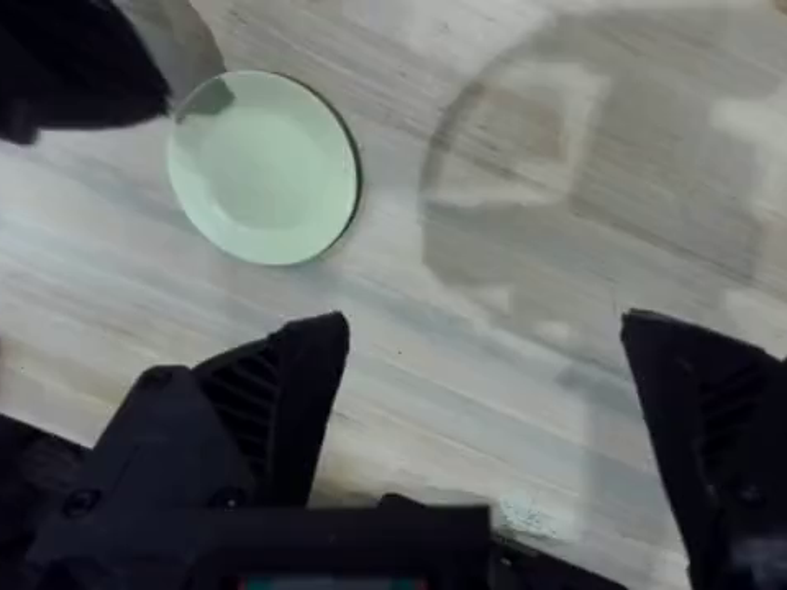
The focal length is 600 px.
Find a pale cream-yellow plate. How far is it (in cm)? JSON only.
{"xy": [264, 174], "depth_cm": 35.9}
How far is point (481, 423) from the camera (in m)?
0.41
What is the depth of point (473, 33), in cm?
32.5
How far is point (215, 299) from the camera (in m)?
0.40
